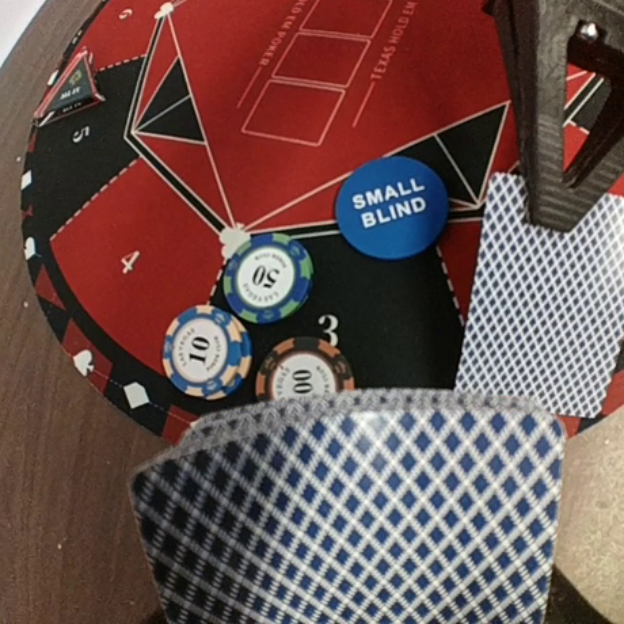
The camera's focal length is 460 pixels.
Jaw opening for the blue disc at x=392, y=204?
=> 4.8 cm
depth from camera for the blue disc at x=392, y=204
=> 19.1 cm
